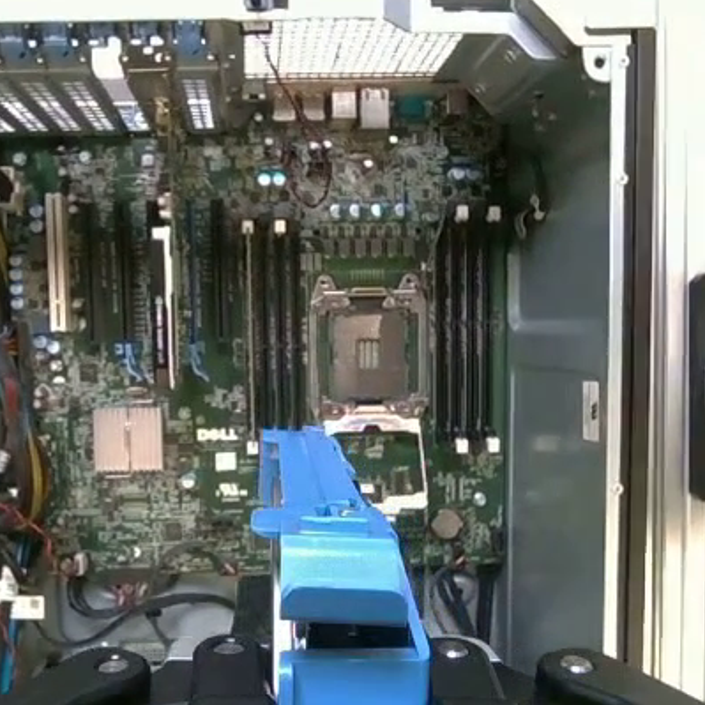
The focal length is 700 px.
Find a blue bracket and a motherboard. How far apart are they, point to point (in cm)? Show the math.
Blue bracket: pixel (343, 576), depth ≈ 11.0 cm
Motherboard: pixel (205, 303), depth ≈ 45.6 cm
Offset across the image ≈ 10.1 cm
Depth offset = 45.6 - 11.0 = 34.6 cm
Distance = √(offset across the image² + depth offset²) = √(10.1² + 34.6²) = 36.0 cm
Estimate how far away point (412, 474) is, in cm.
47.2
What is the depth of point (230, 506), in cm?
47.1
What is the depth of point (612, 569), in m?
0.325
